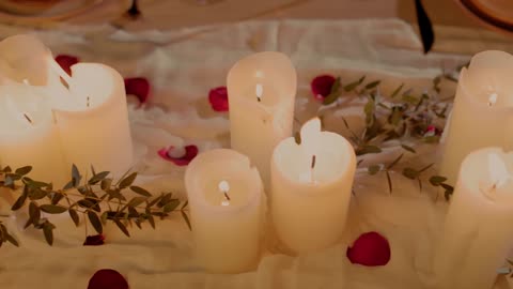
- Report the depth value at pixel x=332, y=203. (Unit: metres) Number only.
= 0.909
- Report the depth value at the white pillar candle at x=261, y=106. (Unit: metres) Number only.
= 0.942
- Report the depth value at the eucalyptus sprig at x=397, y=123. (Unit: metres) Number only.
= 1.020
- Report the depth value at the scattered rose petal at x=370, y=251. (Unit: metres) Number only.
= 0.935
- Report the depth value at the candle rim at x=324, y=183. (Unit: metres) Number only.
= 0.892
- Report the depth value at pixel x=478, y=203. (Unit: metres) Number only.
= 0.857
